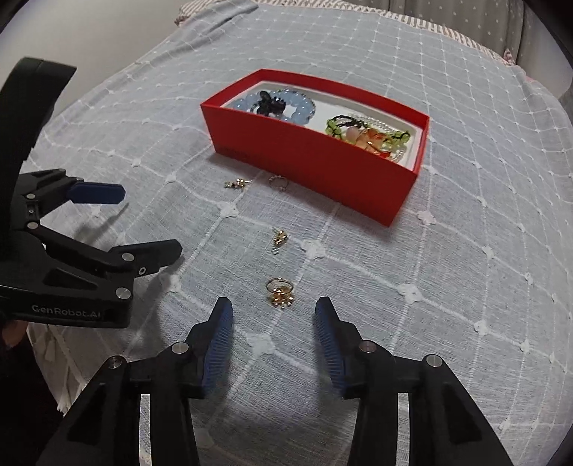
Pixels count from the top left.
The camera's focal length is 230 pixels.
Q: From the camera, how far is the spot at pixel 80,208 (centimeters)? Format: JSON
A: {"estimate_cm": 18}
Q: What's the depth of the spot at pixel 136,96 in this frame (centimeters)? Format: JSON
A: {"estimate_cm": 34}
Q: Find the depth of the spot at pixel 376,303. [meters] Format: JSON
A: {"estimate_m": 0.13}
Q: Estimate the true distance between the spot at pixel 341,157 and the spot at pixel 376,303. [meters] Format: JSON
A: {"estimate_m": 0.10}
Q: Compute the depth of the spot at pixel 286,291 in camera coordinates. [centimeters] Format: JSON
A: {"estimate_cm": 14}
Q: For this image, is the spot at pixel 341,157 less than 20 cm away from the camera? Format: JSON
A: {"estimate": true}
